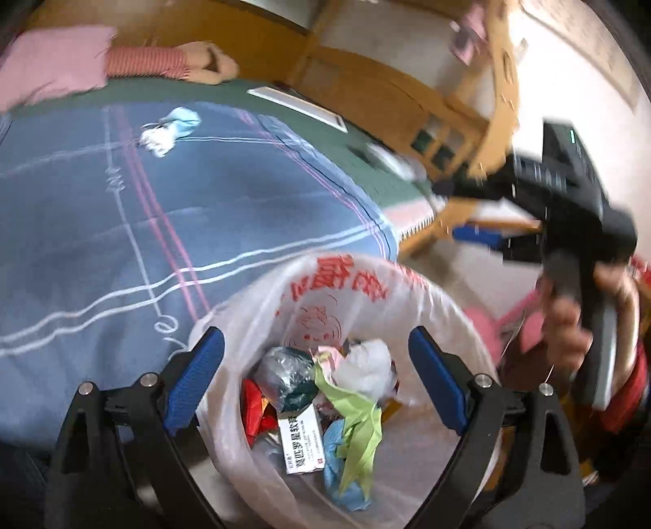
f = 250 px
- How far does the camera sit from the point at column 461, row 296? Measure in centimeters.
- Its depth is about 122.5 cm.
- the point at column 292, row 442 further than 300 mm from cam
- no
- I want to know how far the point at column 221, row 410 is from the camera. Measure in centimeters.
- 11.9 cm.
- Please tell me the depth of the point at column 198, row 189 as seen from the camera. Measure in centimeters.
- About 29.8 cm from the camera.
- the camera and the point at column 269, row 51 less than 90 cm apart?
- no
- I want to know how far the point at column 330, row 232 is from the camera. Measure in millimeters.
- 370 mm or so.
